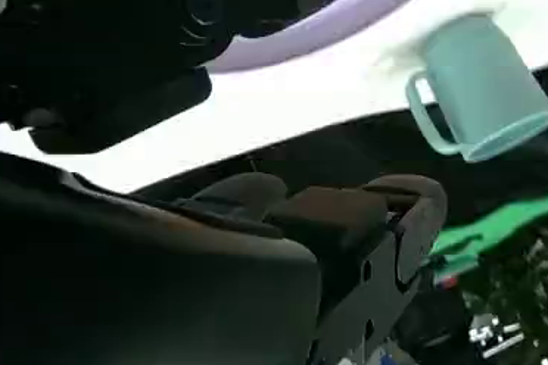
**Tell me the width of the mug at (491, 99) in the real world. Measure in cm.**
9.5 centimetres or so.

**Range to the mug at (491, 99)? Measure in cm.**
It's roughly 42.8 centimetres from the lens.

